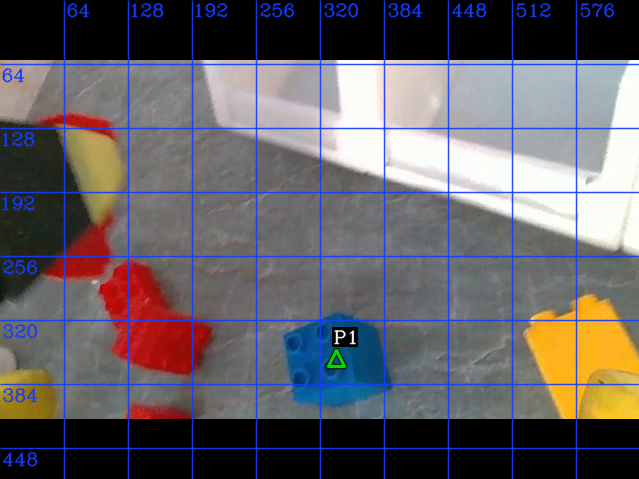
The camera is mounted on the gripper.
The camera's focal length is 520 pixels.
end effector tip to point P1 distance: 13.3cm
